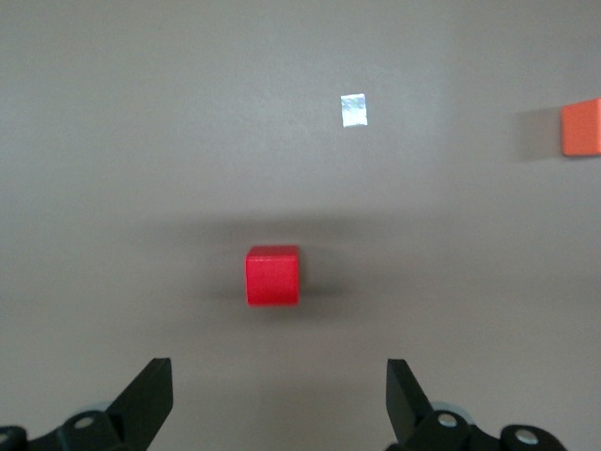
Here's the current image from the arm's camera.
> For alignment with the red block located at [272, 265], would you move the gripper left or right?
left
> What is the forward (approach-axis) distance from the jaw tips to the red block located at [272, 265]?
17.7 centimetres
